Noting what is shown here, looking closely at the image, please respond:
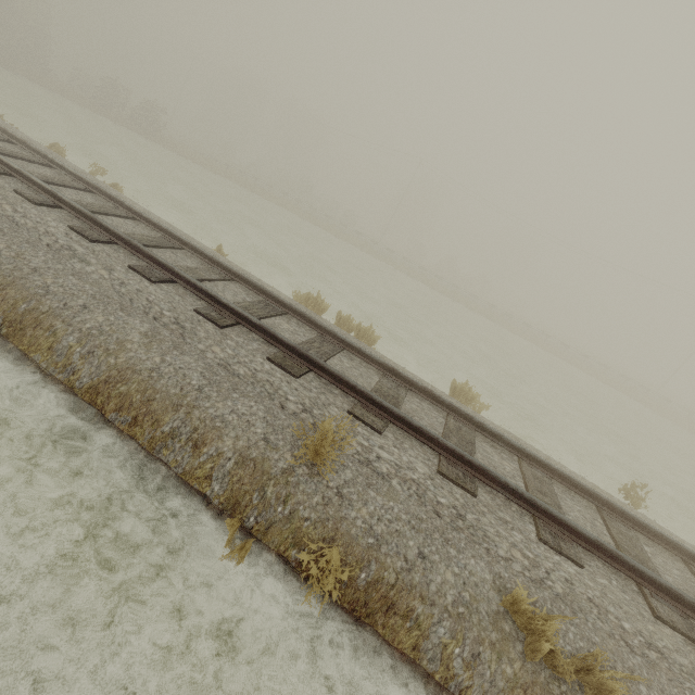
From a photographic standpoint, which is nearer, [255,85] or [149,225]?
[149,225]

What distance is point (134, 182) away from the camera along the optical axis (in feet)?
55.1

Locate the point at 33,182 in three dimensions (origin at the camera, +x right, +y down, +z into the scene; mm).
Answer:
(-5962, -3120, 6590)

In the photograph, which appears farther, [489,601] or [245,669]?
[489,601]

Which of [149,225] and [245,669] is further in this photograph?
[149,225]

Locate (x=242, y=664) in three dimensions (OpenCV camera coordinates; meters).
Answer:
(-0.89, 2.69, 2.96)

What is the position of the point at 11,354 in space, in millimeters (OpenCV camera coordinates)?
(-3933, 83, 4066)

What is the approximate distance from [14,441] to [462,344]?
18.3m

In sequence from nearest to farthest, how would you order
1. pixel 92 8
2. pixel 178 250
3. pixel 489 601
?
pixel 489 601 < pixel 178 250 < pixel 92 8

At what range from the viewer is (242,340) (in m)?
5.24

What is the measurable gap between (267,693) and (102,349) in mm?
3816

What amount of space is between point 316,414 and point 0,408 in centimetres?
347

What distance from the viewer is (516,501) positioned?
4676 mm

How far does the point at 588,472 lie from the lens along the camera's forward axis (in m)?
10.9

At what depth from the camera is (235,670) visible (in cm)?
292

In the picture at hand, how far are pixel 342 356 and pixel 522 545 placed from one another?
3879 millimetres

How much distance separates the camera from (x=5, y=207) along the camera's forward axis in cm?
565

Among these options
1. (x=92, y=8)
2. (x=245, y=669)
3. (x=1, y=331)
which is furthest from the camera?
(x=92, y=8)

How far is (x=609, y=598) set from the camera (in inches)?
155

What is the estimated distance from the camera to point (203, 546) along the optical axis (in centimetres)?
338

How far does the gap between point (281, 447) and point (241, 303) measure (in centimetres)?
334

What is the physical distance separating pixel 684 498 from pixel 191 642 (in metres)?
17.3
